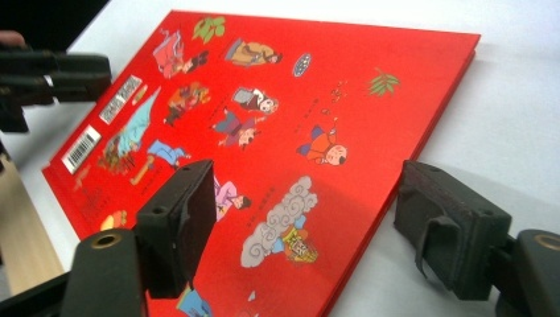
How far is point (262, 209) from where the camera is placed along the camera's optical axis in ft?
0.400

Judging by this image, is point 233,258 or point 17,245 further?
point 17,245

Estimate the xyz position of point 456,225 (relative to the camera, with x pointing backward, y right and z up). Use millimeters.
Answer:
(-65, 40, -15)

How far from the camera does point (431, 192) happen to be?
74 millimetres

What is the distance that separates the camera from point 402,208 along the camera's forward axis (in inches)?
3.69

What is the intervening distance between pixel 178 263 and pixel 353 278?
6.5 cm

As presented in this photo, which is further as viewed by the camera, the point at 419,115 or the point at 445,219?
the point at 419,115

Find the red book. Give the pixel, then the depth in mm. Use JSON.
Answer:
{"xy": [284, 73], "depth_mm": 151}

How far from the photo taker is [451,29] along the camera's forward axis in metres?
0.129

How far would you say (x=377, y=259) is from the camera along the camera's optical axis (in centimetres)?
10.3

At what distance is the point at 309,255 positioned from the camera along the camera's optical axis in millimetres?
105

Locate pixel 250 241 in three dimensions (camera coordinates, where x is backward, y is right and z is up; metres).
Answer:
(-0.118, -0.012, -0.034)

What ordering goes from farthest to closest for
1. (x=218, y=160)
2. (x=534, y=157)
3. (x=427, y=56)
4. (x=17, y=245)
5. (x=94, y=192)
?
(x=17, y=245) → (x=94, y=192) → (x=218, y=160) → (x=427, y=56) → (x=534, y=157)

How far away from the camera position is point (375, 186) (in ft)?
0.345

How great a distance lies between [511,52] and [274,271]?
12.6 centimetres

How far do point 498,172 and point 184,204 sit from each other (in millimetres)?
102

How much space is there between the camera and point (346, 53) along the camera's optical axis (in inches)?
5.43

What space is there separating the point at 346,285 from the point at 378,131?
0.060 meters
